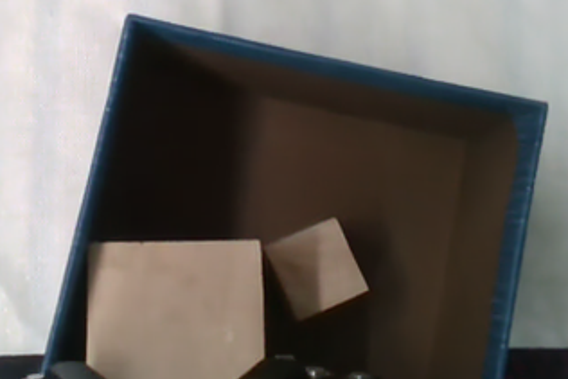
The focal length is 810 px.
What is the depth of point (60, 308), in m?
0.268
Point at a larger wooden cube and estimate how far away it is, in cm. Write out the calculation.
Pixel: (173, 318)
Endpoints: (86, 323), (262, 319)
Size in pixels = sqrt((262 - 86)**2 + (323 - 319)**2) = 176 px
Real size ~ 5.9 cm
Depth = focal length * real size / size in pixels = 810 * 5.9 / 176 = 27.2 cm
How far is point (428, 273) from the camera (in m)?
0.336
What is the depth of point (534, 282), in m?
0.337
